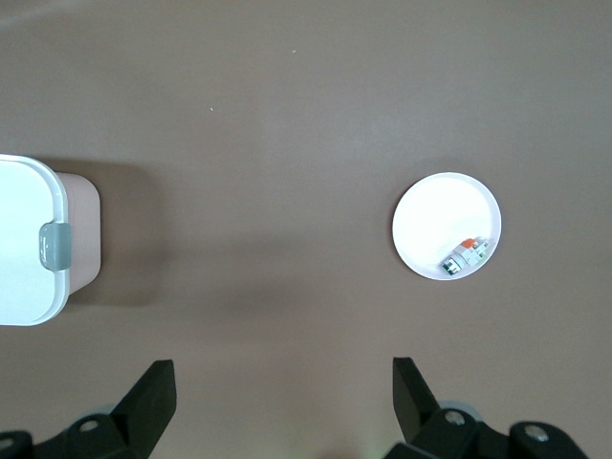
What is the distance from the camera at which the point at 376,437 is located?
0.699m

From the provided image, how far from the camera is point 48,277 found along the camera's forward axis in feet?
1.660

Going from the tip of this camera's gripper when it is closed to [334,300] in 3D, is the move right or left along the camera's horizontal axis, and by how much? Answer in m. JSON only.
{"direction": "right", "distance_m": 0.058}

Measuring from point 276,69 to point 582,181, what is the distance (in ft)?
1.824

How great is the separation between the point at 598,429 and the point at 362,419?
441 mm

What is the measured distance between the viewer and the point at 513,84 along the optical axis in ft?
2.006

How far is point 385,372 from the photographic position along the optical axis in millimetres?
681

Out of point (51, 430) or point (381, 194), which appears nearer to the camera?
point (381, 194)

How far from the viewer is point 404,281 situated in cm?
65.8

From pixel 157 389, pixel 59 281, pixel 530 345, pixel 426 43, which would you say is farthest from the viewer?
pixel 530 345

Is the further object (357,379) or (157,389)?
(357,379)

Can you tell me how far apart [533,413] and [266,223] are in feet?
2.008

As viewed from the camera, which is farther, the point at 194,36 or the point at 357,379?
the point at 357,379

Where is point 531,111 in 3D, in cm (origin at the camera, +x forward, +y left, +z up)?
(61.6, -37.5, 20.1)

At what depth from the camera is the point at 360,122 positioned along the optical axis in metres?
0.624

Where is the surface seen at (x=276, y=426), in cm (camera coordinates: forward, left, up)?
(70.0, 6.0, -37.3)

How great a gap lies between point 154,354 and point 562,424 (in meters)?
0.777

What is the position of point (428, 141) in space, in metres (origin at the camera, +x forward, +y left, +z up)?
(0.626, -0.205, 0.153)

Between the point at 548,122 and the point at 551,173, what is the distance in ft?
0.280

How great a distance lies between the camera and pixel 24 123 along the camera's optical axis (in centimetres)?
63.2

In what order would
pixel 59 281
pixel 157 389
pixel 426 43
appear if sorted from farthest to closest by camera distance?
pixel 426 43, pixel 59 281, pixel 157 389

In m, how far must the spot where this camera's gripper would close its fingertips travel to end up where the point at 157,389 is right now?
0.054

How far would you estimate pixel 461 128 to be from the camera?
0.623m

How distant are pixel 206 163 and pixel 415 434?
59.4 cm

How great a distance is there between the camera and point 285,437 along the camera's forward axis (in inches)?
27.66

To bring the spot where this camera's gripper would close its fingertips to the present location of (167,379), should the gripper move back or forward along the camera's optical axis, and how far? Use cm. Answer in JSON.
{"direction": "back", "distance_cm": 2.1}

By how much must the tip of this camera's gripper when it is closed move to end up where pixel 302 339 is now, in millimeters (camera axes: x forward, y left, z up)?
(512, -1, -139)
